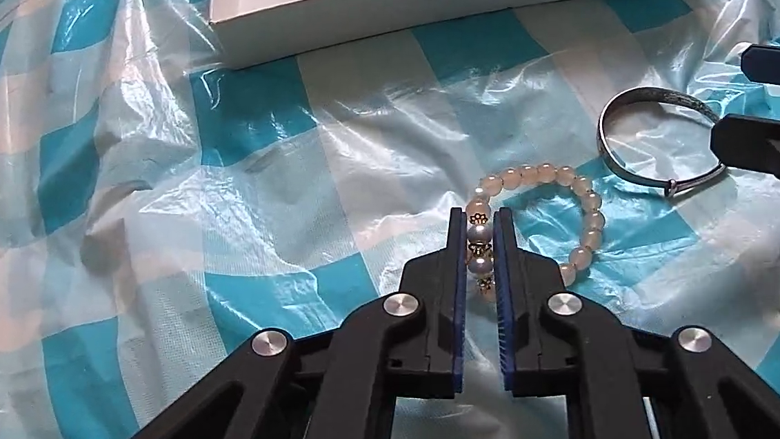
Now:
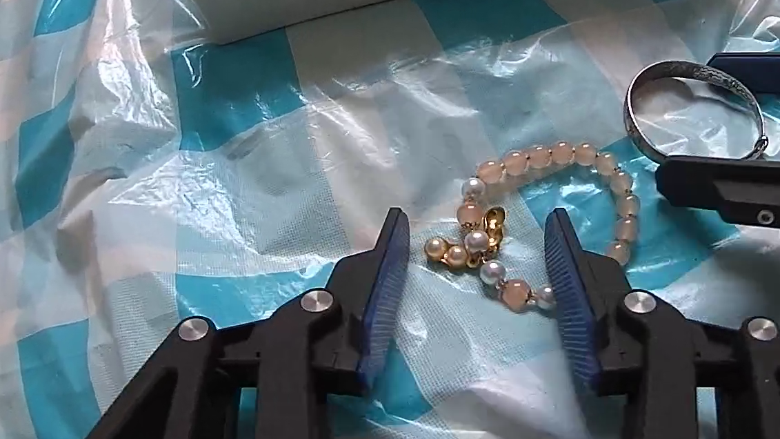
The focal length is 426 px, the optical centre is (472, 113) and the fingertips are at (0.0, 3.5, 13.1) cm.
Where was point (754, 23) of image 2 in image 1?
[725, 49]
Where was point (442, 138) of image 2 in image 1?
[437, 157]
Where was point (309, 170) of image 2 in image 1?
[320, 184]
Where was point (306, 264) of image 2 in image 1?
[318, 265]
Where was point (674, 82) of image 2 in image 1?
[647, 105]
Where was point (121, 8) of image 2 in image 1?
[140, 31]
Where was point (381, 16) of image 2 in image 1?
[381, 47]
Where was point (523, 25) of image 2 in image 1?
[509, 56]
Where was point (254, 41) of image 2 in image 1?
[267, 67]
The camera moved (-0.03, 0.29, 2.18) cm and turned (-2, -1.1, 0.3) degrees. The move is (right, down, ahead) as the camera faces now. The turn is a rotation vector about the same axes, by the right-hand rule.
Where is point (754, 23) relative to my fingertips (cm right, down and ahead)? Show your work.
Same point in image 1: (725, 49)
Lens distortion: too large to triangulate
Estimated depth ≈ 19.0 cm
Right of the camera ≈ 15.2 cm
Down from the camera ≈ -4.9 cm
From the fingertips = (right, down, depth) - fingertips = (15.2, -4.9, 19.0) - (0.0, 3.5, 13.1) = (15.2, -8.4, 5.9) cm
Would closing now pinch that exact spot? no
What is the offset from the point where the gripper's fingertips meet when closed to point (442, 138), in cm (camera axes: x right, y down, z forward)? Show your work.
Same point in image 1: (437, 157)
Lens distortion: small
Without the rotation = (437, 157) rotated by (2, 1.1, -0.3) degrees = (446, 142)
Shift in x = 446 - 442 = 4 px, too small to triangulate
Estimated depth ≈ 14.4 cm
Right of the camera = (x - centre x) × depth / focal length = (442 - 472) × 14.4 / 426 = -1.0 cm
Down from the camera = (y - centre y) × depth / focal length = (138 - 113) × 14.4 / 426 = 0.8 cm
From the fingertips = (right, down, depth) - fingertips = (-1.0, 0.8, 14.4) - (0.0, 3.5, 13.1) = (-1.0, -2.7, 1.3) cm
Would closing now pinch that exact spot? no
